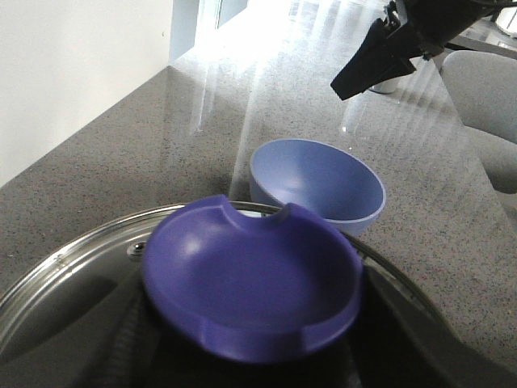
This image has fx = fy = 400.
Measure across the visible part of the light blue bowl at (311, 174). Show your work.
Physical span ≈ 15.0 cm
Edges: (250, 159), (384, 205)
Apparent span = √((384 − 250)² + (205 − 159)²) = 142 px
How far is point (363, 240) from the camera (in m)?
0.463
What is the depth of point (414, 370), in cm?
7.4
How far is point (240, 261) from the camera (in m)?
0.120
